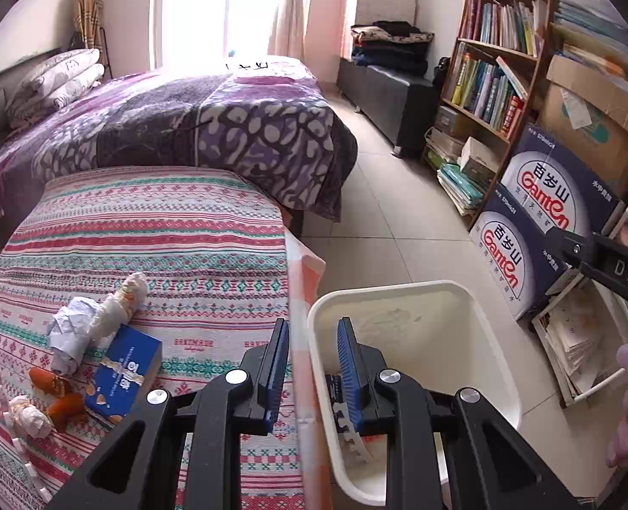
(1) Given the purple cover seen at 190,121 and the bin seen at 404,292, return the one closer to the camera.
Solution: bin
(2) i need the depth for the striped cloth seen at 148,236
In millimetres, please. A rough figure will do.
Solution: 302
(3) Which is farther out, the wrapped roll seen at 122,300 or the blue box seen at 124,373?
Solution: wrapped roll
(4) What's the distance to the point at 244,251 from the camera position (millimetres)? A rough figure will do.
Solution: 303
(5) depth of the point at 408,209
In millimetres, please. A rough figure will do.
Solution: 886
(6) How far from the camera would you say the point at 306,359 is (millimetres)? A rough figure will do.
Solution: 228
